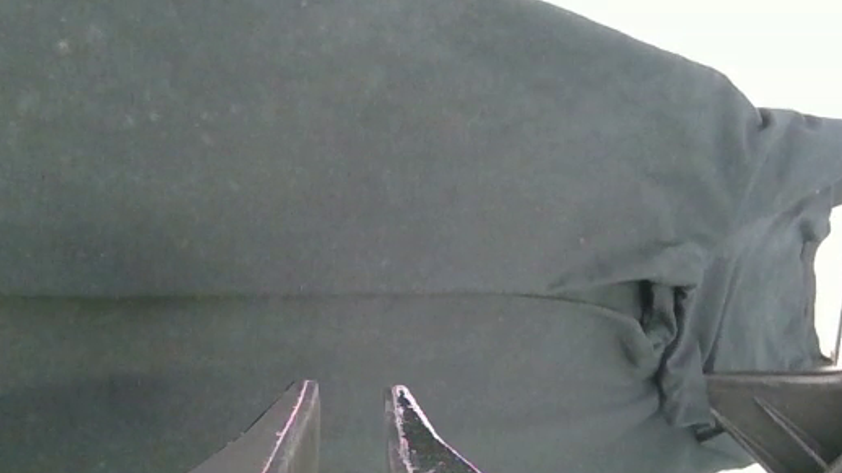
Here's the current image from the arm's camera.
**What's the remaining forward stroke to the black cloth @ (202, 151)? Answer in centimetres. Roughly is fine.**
about 7 centimetres

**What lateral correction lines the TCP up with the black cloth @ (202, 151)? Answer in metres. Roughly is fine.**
left by 0.04 metres

